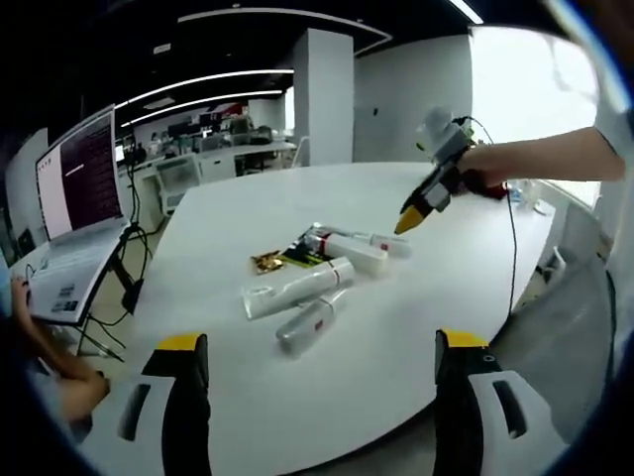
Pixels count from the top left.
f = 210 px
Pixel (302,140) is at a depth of 1.77 meters.
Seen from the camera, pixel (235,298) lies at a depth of 0.32 meters.
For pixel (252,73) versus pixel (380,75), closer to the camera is pixel (380,75).
